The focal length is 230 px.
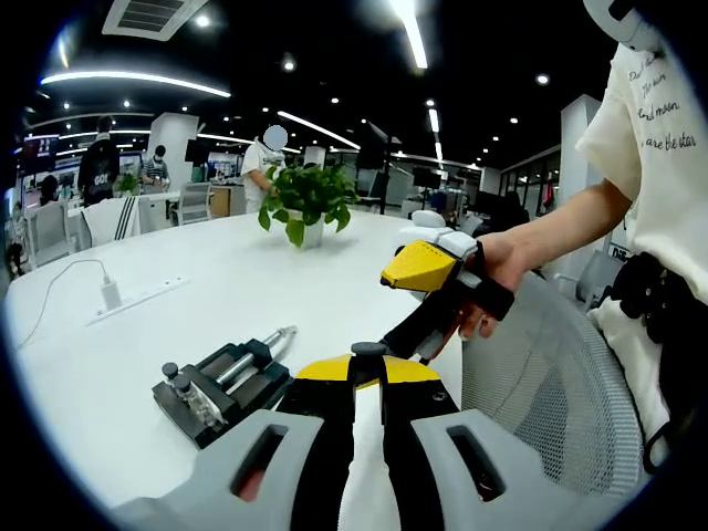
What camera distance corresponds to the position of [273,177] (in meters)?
0.746

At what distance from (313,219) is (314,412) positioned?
71.5 centimetres

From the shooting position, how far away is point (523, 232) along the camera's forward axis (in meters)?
0.216

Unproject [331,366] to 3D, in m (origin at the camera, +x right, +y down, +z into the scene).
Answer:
(-0.014, 0.048, 0.095)

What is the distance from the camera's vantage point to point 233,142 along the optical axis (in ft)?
16.295

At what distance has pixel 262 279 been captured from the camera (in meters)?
0.515

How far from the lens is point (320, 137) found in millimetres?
5479

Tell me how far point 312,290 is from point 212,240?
522 millimetres

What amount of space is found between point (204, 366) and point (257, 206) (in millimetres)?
1587

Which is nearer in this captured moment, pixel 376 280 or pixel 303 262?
pixel 376 280

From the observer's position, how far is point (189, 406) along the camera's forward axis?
0.133 metres

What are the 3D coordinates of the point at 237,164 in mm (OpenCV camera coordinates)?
(-3371, -2514, 5282)

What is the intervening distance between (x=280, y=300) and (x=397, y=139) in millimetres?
6003

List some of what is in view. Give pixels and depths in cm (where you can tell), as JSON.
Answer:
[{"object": "leafy potted plant", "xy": [301, 201], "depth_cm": 70.8}, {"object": "grey mesh chair", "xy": [553, 377]}, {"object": "white pillar", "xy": [173, 137]}, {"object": "square air vent", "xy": [149, 17]}]

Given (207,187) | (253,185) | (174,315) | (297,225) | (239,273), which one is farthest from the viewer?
(207,187)

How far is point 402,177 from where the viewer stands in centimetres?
521.9

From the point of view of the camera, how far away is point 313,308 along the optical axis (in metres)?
0.432

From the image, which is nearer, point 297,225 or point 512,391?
point 512,391
